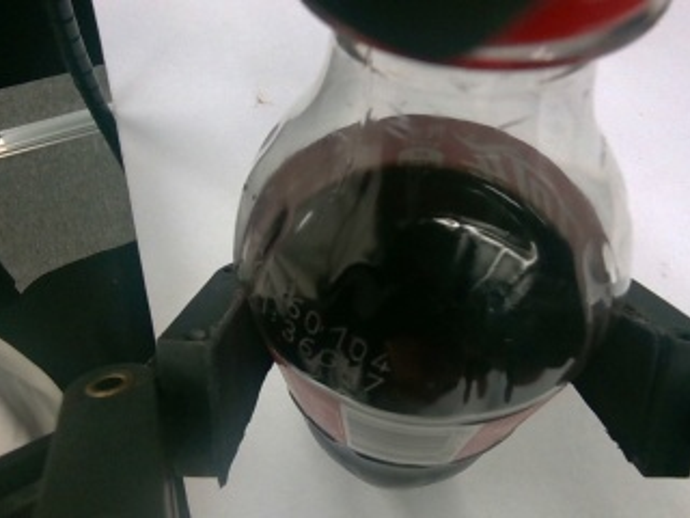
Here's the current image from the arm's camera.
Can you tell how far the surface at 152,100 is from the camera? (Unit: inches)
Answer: Around 11.2 in
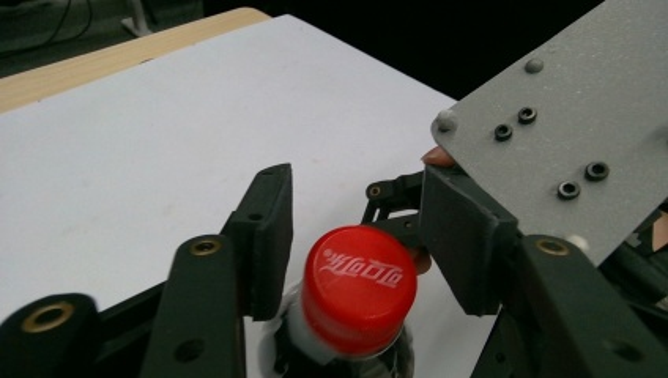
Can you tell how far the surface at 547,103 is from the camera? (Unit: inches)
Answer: Around 3.5 in
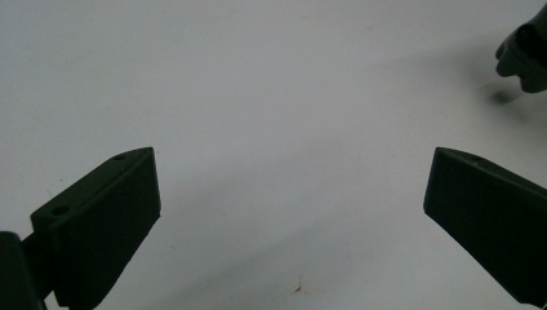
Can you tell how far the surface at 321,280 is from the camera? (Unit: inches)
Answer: Around 6.5 in
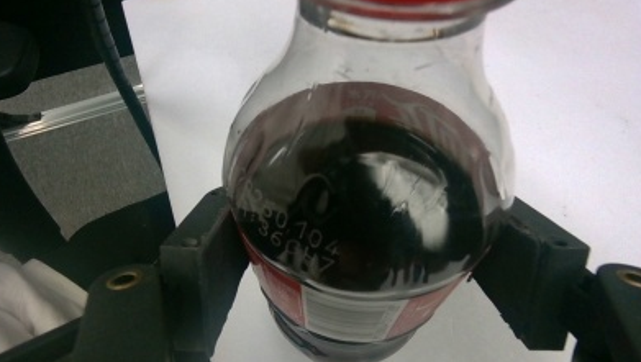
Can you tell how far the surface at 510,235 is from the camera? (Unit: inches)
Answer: Around 3.2 in
